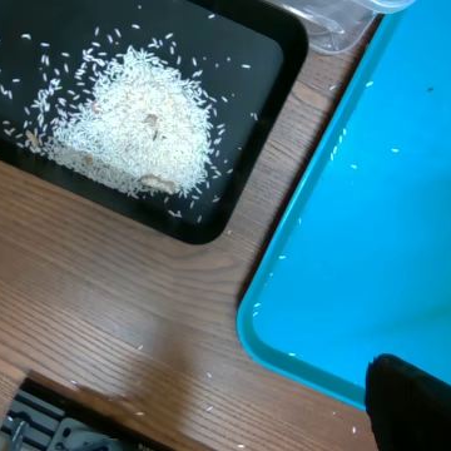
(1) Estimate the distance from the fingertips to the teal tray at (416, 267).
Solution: The gap is 33 centimetres.
